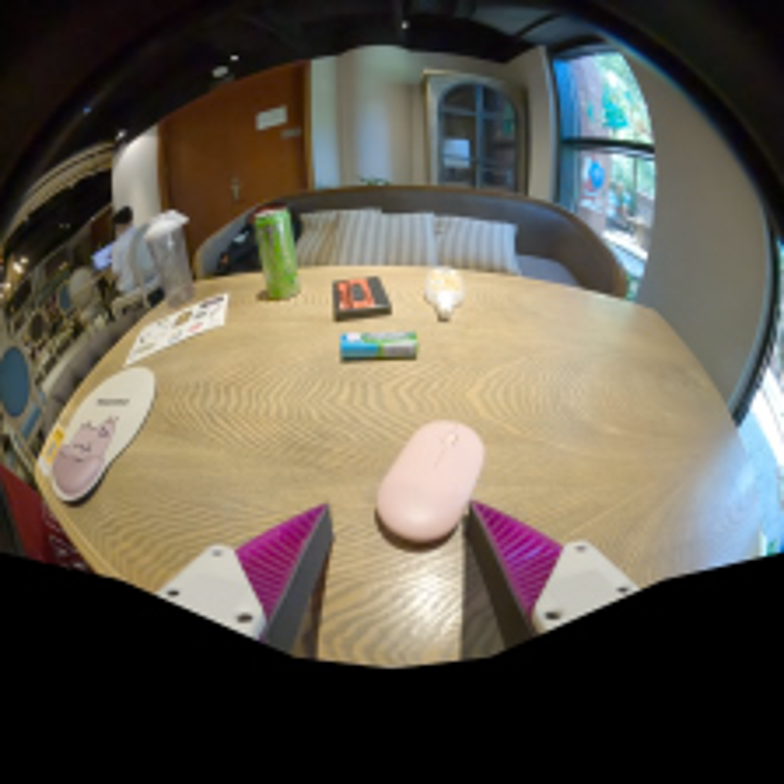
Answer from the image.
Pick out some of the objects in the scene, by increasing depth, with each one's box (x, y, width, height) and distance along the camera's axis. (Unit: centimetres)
1. white mouse pad: [532, 542, 105, 92], 7.0 cm
2. pink computer mouse: [378, 420, 105, 122], 19.0 cm
3. green can: [256, 206, 45, 95], 40.0 cm
4. clear plastic cup: [144, 210, 52, 98], 42.4 cm
5. light bulb: [424, 266, 38, 56], 43.5 cm
6. white paper sheet: [126, 294, 102, 74], 46.0 cm
7. striped pillow: [438, 217, 84, 59], 108.5 cm
8. striped pillow: [332, 214, 106, 52], 112.8 cm
9. gray sofa: [192, 186, 434, 112], 116.9 cm
10. striped pillow: [298, 206, 84, 60], 124.1 cm

